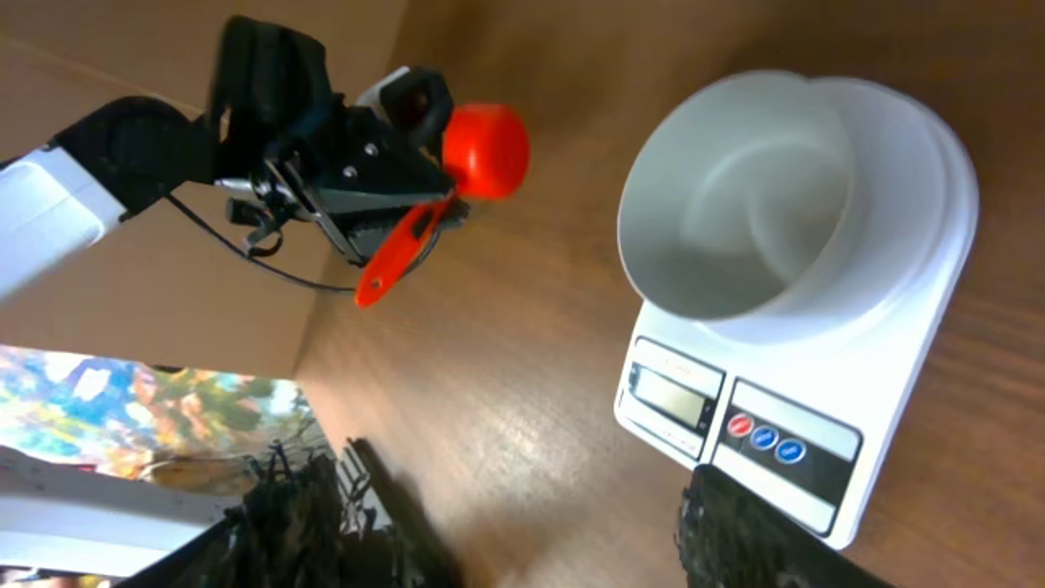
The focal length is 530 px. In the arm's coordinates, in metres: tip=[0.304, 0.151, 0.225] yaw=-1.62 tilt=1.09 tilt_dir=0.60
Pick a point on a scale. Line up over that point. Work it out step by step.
Scale: pixel (778, 410)
Spot straight below the gripper: (910, 488)
Gap right in the image ≈ -0.045 m
Gap up in the image ≈ 0.037 m
Image right, in the arm's axes = (cos(yaw), sin(yaw)) = (cos(-1.62), sin(-1.62)) = (-0.049, -0.999)
Image up, in the arm's axes = (-sin(yaw), cos(yaw)) = (0.999, -0.049)
Move = gap right × image right + gap up × image up = -0.045 × (-0.049, -0.999) + 0.037 × (0.999, -0.049) = (0.039, 0.043) m
New position = tip + move = (0.304, 0.151) + (0.039, 0.043) = (0.343, 0.194) m
Length of the move = √(0.039² + 0.043²) = 0.058 m
Already lined up (within 0.02 m)? 0.058 ≥ 0.02, so no
